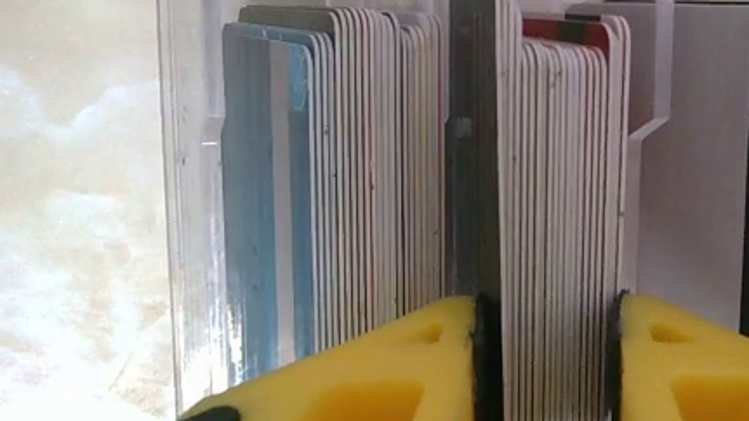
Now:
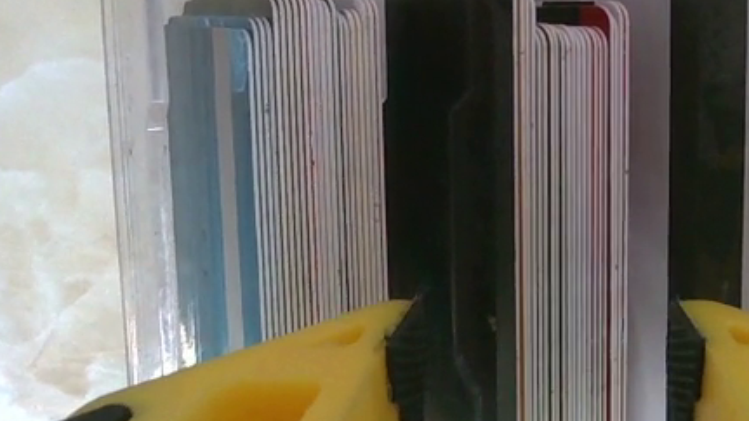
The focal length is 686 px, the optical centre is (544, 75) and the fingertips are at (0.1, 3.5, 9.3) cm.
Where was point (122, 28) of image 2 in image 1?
[178, 37]
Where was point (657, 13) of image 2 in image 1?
[737, 34]
